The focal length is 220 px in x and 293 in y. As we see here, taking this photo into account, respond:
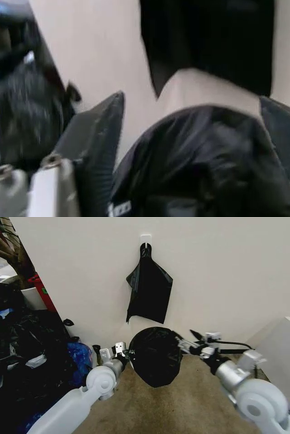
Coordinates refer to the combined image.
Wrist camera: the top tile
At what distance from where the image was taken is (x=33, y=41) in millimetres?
996

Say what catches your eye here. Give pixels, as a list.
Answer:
- bag [207, 192]

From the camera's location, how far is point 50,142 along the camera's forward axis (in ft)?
2.339

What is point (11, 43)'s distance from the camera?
0.955 meters

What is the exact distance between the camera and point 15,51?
90.9cm
